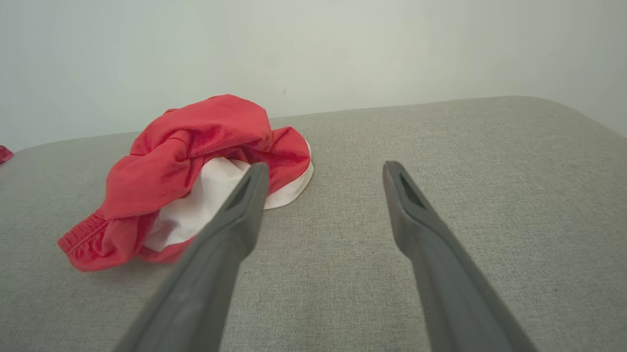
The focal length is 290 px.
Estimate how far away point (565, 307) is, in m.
0.18
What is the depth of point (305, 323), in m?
0.19
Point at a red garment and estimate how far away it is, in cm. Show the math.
Position in the image: (219, 127)
Edges: (67, 255), (267, 120)
Size in the image = √((267 − 67)² + (255 − 120)²) = 241 px
Actual size ≈ 19.0 cm
Depth = focal length × actual size / size in the image = 290 × 19.0 / 241 = 22.9 cm
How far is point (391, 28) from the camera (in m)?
0.57
